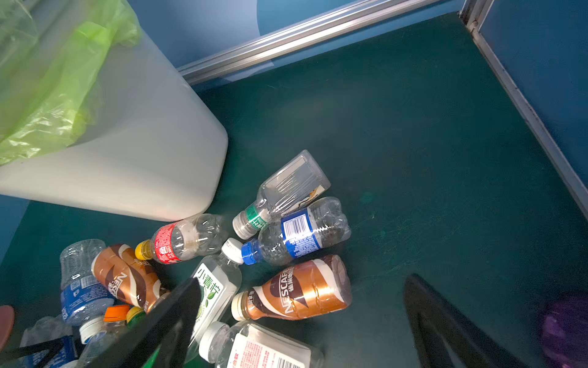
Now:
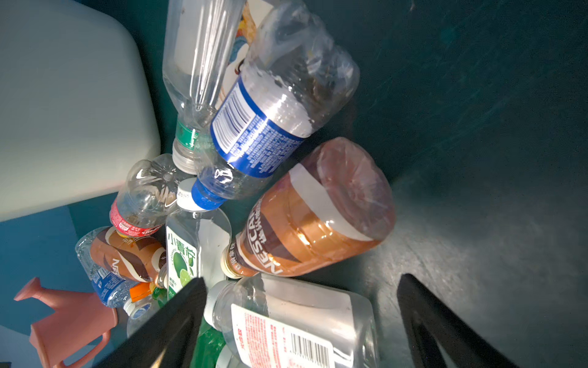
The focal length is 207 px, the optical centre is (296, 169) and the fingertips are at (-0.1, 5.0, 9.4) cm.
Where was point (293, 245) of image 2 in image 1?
[309, 296]
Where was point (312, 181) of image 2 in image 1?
[327, 268]
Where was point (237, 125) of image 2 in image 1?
[298, 230]
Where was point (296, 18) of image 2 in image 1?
[337, 205]
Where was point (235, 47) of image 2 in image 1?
[305, 197]
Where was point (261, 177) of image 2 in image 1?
[293, 257]
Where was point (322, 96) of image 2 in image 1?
[337, 237]
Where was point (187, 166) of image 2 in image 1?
[241, 232]
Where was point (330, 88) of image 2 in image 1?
[341, 236]
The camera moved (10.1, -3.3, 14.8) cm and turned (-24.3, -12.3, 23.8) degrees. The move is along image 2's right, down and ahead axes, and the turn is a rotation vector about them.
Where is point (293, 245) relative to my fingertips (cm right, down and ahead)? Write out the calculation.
Match in image 1: (309, 296)
Lens distortion: small
Without the rotation = (309, 296) rotated by (24.3, 12.3, -23.8) degrees = (379, 178)
Parallax in x = 379 - 293 = 86 px
Pixels from centre = 379 - 296 = 83 px
Depth = (focal length · move right - pixels from centre · move ahead) / parallax = (207 · 10.1 - 83 · 14.8) / 86 = (2090.7 - 1228.4) / 86 = 862.3 / 86 = 10.0 cm
Right of the camera ≈ -0.1 cm
Down from the camera ≈ 3.4 cm
Offset = (right, down, depth) - fingertips = (-0.1, 3.4, 10.0) - (-0.1, 5.0, 9.4) = (0.0, -1.6, 0.6) cm
Between the fingers? maybe
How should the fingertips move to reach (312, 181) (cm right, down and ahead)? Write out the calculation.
Match in image 1: (327, 268)
Lens distortion: small
Without the rotation = (327, 268) rotated by (24.3, 12.3, -23.8) degrees = (389, 150)
Parallax in x = 389 - 312 = 77 px
Pixels from centre = 389 - 296 = 93 px
Depth = (focal length · move right - pixels from centre · move ahead) / parallax = (207 · 10.1 - 93 · 14.8) / 77 = (2090.7 - 1376.4) / 77 = 714.3 / 77 = 9.3 cm
Right of the camera = (x - centre x) · depth / focal length = (312 - 296) · 9.3 / 207 = 0.7 cm
Down from the camera = (y - centre y) · depth / focal length = (181 - 169) · 9.3 / 207 = 0.5 cm
Offset = (right, down, depth) - fingertips = (0.7, 0.5, 9.3) - (-0.1, 5.0, 9.4) = (0.8, -4.5, -0.1) cm
Between the fingers? no
